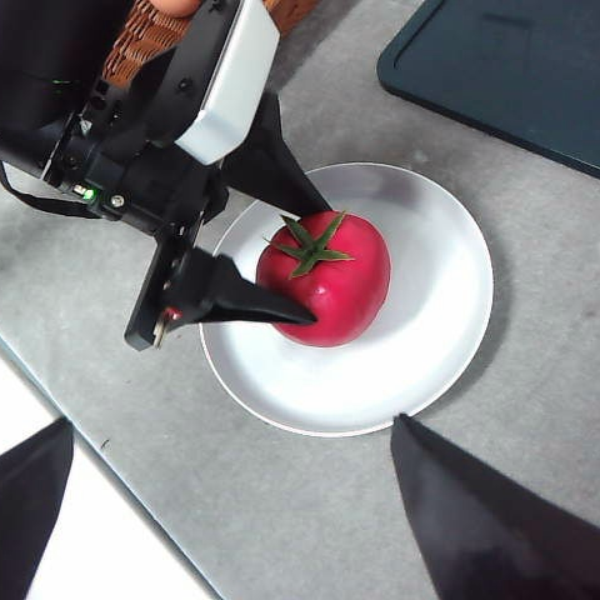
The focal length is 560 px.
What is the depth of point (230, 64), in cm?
19.3
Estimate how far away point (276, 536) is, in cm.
32.8
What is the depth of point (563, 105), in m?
0.354
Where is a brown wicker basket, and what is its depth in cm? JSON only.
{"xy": [151, 31], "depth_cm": 53.9}
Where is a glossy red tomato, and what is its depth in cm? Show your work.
Position in the image: (326, 261)
Opposite edges: (323, 213), (323, 345)
Apparent size = 345 − 213 = 132 px
Actual size ≈ 7.2 cm
Depth = focal length × actual size ÷ apparent size = 560 × 7.2 ÷ 132 = 30.5 cm
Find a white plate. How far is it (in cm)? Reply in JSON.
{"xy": [345, 390], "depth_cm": 34.2}
